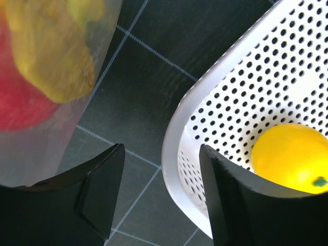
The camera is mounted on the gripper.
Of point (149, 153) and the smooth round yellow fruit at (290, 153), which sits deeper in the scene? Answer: My answer is point (149, 153).
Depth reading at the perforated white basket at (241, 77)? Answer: Around 22.0 cm.
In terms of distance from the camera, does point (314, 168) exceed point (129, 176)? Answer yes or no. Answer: no
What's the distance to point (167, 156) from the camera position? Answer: Looks like 14.3 cm.
